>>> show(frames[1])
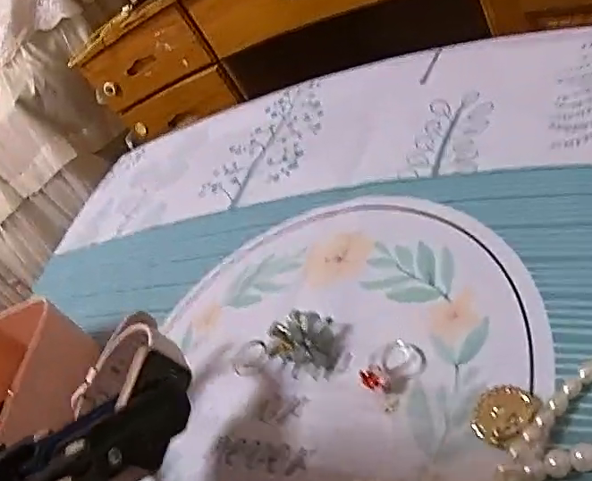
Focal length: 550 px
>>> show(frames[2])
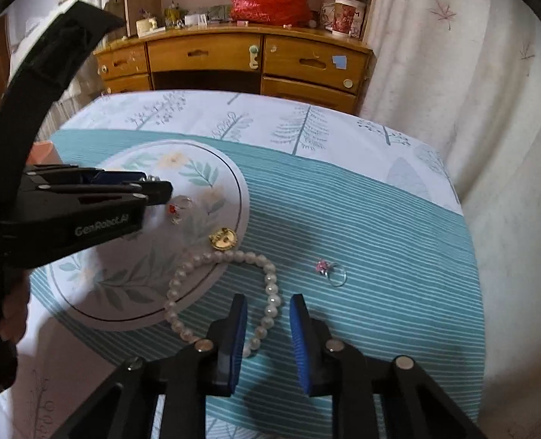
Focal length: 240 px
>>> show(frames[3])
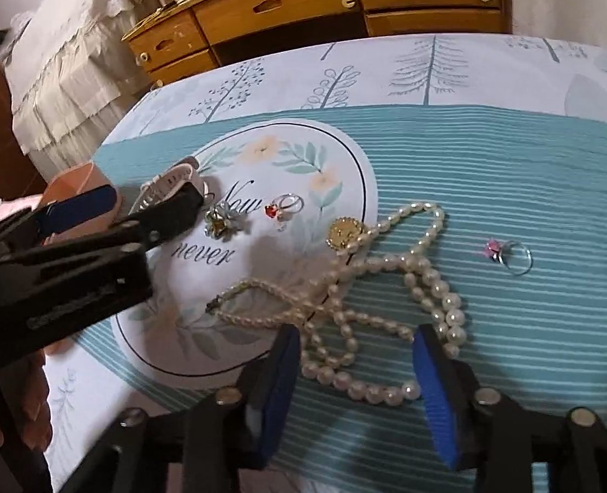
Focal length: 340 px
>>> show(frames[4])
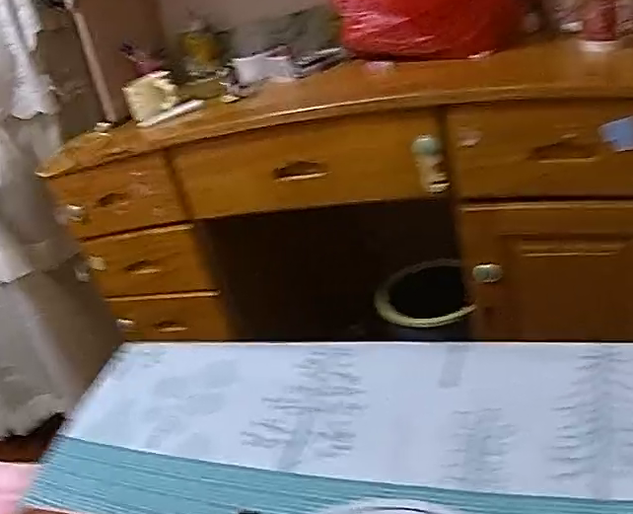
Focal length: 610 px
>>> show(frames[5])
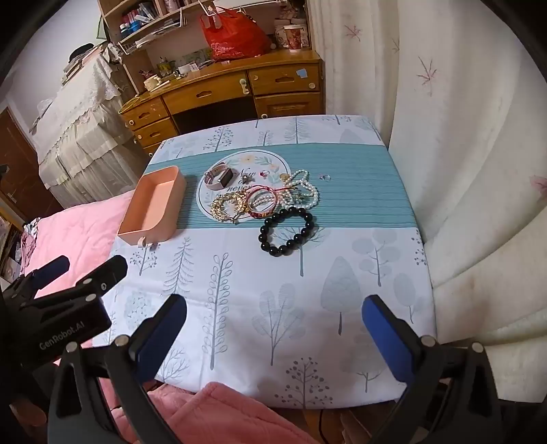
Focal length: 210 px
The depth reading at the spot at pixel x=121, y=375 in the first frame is nine inches.
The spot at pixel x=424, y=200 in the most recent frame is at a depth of twelve inches.
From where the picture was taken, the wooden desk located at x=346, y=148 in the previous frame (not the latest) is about thirty-seven inches away.
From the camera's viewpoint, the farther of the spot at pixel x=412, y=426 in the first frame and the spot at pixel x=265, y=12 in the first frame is the spot at pixel x=265, y=12 in the first frame.
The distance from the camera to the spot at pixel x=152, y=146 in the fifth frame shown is forty-five inches.
